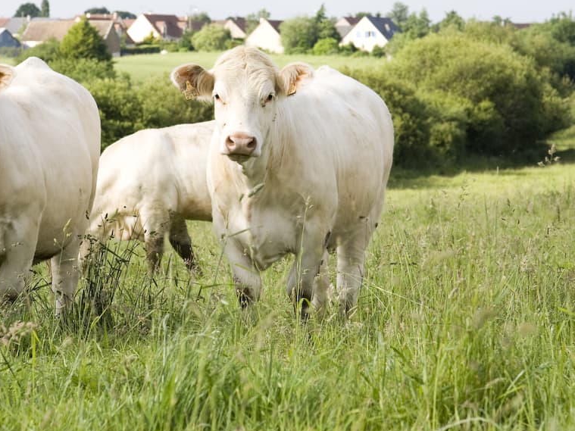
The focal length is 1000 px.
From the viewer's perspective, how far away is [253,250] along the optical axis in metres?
6.66

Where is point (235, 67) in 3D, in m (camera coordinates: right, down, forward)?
(-0.33, -0.95, 6.36)

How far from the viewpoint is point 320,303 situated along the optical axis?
25.3 feet

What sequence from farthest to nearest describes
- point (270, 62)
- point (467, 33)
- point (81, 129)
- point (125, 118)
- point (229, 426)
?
point (467, 33) → point (125, 118) → point (81, 129) → point (270, 62) → point (229, 426)

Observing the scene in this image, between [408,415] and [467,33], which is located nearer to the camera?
[408,415]

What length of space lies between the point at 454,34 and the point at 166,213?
51.5 m

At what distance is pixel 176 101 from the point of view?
38.5 meters

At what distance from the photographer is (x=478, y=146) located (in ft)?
164

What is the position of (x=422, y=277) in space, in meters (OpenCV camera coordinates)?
(0.78, 0.36, 5.87)

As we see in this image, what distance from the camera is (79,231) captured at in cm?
771

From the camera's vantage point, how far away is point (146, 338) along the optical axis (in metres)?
5.49

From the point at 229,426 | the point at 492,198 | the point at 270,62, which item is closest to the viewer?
the point at 229,426

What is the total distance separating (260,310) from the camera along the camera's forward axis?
579cm

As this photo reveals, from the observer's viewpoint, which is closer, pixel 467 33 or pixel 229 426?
pixel 229 426

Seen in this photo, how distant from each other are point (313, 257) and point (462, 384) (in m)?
2.72

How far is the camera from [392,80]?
4540cm

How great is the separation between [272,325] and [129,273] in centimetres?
382

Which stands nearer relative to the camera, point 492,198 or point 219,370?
point 219,370

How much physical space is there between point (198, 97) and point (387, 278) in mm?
1864

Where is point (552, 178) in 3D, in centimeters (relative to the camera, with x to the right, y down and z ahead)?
(878, -124, 3337)

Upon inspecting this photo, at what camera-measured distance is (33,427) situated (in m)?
3.84

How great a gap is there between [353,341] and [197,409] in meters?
1.49

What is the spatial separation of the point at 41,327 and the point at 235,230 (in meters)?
1.66
